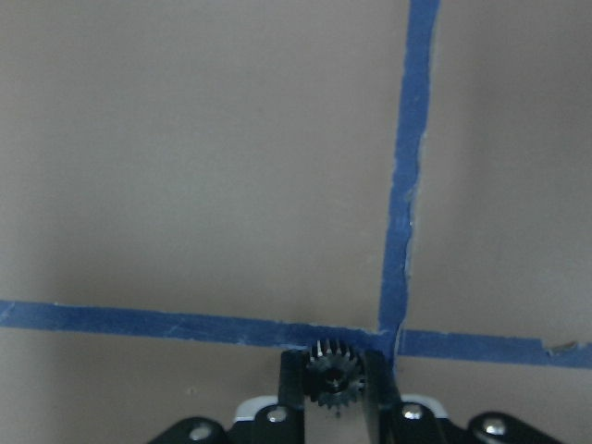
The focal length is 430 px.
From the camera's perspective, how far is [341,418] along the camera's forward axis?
15.5cm

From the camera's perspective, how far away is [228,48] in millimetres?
144

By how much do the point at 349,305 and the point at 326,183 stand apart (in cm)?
4.4

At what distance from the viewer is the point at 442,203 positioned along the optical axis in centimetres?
14.9

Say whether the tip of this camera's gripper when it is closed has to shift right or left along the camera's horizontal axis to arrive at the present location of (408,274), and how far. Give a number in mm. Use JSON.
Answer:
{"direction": "right", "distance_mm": 26}

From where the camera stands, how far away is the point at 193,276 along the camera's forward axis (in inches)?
6.02

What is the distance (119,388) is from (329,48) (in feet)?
0.468

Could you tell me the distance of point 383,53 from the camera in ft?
0.472

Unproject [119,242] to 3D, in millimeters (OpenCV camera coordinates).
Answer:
(-63, 7, 152)

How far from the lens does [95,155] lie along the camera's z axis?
0.149 meters

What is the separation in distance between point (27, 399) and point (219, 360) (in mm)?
74

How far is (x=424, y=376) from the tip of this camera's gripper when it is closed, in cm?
3.4

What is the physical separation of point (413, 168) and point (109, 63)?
110mm

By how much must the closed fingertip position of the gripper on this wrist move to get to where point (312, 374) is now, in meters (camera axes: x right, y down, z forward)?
(-0.008, -0.007, -0.016)

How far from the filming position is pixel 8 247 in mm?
153

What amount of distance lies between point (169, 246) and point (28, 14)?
0.300 feet

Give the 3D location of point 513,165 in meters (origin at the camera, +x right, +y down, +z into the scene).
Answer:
(0.074, -0.020, 0.147)

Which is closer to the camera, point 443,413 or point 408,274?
point 443,413

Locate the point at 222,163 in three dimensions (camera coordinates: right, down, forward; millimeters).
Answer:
(-26, -21, 149)

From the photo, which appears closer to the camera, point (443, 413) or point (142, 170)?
point (443, 413)

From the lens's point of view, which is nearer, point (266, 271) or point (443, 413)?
point (443, 413)

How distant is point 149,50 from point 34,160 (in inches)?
2.19

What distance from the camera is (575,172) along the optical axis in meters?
0.148

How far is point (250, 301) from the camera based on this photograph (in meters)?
0.154
